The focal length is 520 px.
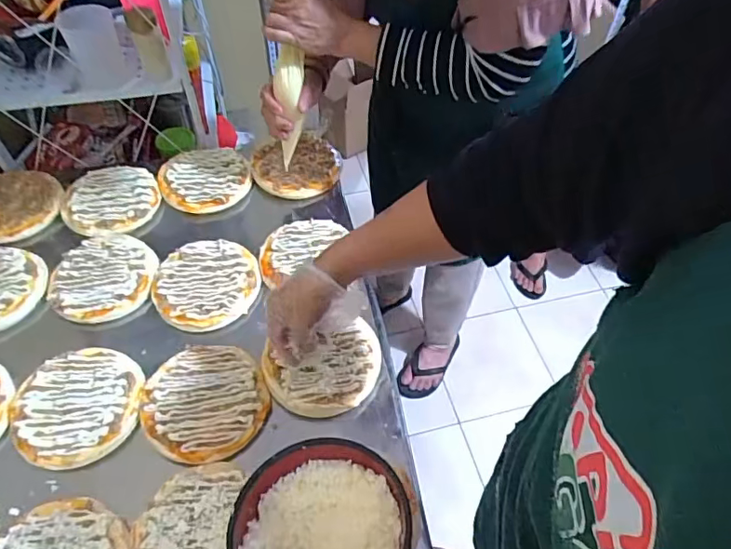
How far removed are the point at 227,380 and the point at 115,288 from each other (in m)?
0.23

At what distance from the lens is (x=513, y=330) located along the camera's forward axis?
63.03 inches

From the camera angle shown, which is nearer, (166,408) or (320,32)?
(166,408)

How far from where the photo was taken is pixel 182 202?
0.84m

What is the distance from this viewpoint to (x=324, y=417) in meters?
0.63

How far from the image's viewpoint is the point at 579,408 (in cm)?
28.0

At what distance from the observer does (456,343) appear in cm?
150.0

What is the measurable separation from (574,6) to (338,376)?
512 millimetres

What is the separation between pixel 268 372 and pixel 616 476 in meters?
0.49

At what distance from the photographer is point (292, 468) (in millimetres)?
466

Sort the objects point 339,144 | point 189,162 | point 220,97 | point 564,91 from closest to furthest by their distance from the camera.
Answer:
point 564,91
point 189,162
point 220,97
point 339,144

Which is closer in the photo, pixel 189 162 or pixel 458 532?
pixel 189 162

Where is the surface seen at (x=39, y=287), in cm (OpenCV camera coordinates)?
(-46.1, 1.8, 73.3)

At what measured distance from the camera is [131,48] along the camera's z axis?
914 millimetres

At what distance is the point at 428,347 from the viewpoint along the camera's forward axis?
1.46 meters

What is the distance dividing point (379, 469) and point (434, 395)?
3.355 feet

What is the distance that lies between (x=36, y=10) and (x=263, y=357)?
74.4 cm

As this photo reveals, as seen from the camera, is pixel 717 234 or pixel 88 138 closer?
pixel 717 234

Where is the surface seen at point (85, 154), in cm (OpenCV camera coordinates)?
(-54.1, -23.1, 100.0)

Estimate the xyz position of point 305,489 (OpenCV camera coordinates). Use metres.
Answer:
(-0.054, 0.192, 0.462)

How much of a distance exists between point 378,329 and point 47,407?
42.2cm

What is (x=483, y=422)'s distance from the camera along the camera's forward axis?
1414mm

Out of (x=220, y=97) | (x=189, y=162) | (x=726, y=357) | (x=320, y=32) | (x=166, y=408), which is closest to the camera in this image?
(x=726, y=357)
